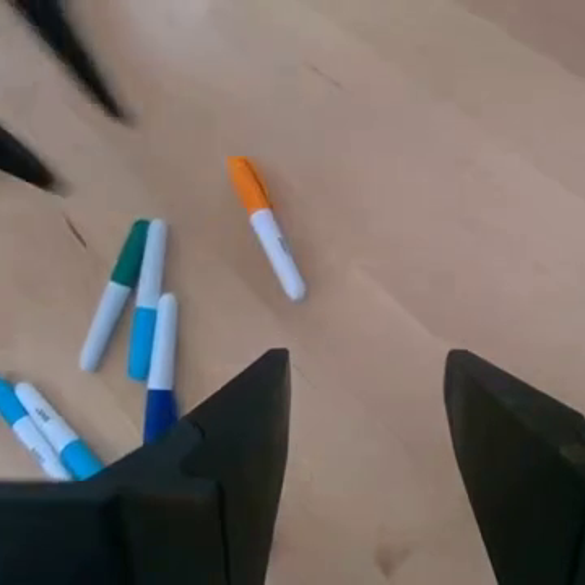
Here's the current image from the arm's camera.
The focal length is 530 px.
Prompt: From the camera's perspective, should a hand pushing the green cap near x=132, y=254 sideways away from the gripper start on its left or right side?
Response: right

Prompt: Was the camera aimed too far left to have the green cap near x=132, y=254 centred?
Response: no

